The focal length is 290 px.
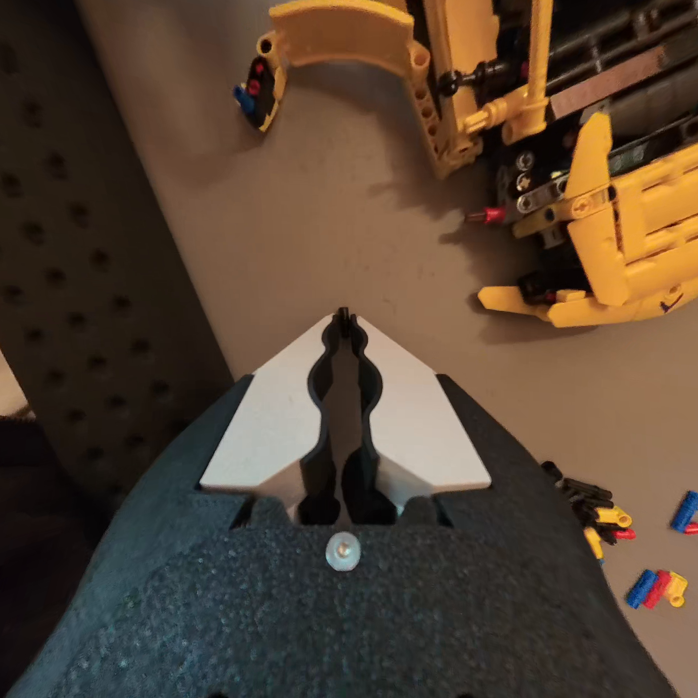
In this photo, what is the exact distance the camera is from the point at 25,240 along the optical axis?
0.435 feet

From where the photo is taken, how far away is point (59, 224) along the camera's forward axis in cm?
13.1

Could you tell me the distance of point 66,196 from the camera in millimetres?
129

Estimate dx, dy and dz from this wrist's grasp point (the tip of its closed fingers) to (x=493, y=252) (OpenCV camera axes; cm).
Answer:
(7.4, -3.3, -0.5)

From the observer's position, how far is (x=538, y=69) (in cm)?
8.9

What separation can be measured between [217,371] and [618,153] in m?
0.19

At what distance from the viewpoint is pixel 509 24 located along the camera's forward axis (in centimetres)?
9.8

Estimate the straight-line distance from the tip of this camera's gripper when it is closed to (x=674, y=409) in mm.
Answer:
181

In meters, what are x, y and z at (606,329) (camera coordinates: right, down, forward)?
(0.133, -0.010, 0.151)

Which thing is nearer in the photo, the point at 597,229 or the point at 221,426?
the point at 221,426

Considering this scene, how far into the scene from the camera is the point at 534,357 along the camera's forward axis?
155 millimetres

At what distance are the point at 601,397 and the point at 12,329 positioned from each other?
0.981 feet

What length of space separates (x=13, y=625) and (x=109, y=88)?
24.1 centimetres

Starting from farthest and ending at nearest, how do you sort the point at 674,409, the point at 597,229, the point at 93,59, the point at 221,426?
the point at 674,409 > the point at 93,59 > the point at 597,229 > the point at 221,426

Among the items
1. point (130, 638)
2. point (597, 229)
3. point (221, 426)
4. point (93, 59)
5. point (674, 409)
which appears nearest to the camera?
point (130, 638)

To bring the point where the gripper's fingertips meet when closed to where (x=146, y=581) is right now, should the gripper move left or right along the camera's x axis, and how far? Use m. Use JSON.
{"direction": "left", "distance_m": 0.031}

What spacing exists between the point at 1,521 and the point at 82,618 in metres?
0.12

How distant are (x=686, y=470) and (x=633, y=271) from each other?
0.442 feet

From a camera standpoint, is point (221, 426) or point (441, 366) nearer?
point (221, 426)

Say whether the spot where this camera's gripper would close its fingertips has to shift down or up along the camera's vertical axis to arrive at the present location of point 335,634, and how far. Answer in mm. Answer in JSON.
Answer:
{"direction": "down", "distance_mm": 55}

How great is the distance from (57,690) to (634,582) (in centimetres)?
26.6

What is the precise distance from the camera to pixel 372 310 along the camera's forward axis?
154 mm

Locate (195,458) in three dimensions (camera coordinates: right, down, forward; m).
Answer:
(-0.036, 0.026, 0.069)

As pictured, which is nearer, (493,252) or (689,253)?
(689,253)

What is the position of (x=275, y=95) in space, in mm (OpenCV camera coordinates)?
(-33, -115, 132)

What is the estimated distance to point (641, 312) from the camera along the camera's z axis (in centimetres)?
12.2

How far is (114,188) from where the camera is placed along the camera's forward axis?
0.13 m
